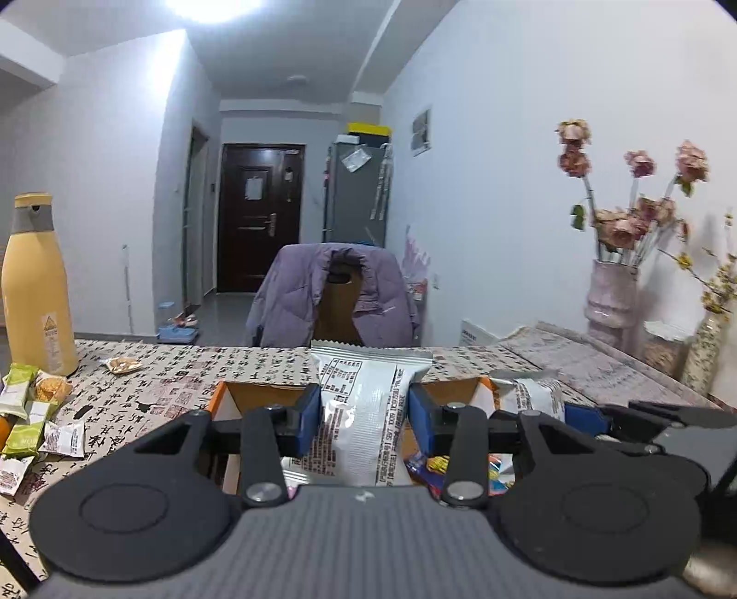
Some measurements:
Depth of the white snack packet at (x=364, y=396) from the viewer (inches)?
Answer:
It's about 5.3 in away.
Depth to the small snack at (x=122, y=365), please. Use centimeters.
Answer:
About 48.4 cm.
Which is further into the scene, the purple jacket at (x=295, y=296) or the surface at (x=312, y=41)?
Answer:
The more distant is the surface at (x=312, y=41).
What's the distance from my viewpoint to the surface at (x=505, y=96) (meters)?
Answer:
Somewhere near 1.228 m.
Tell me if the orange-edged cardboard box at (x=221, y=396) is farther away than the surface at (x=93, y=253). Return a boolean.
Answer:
false
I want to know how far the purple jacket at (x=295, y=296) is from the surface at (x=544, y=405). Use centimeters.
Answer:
~107.1 cm
